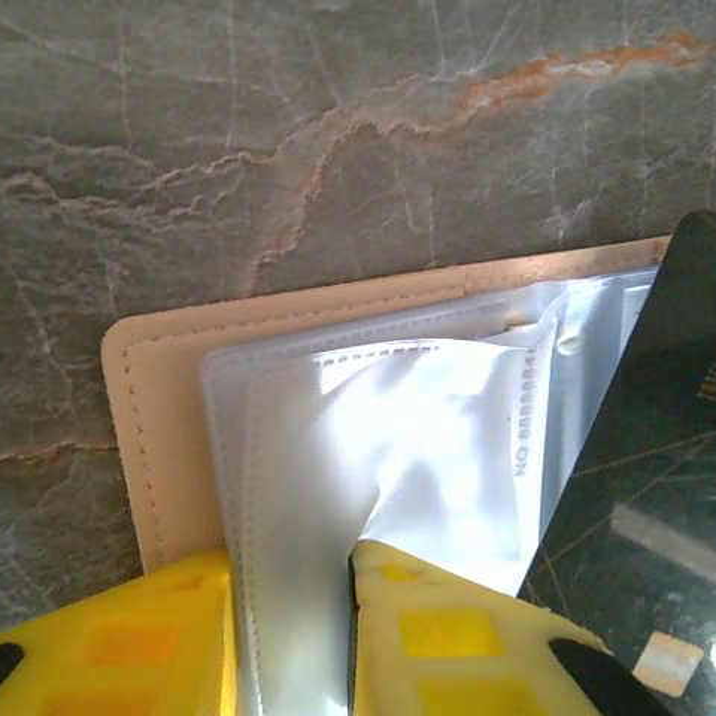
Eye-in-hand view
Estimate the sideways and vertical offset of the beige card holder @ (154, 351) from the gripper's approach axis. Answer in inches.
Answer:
Left by 0.8 in and up by 1.4 in.
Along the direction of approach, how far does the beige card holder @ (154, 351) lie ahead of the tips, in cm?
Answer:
0.7 cm.
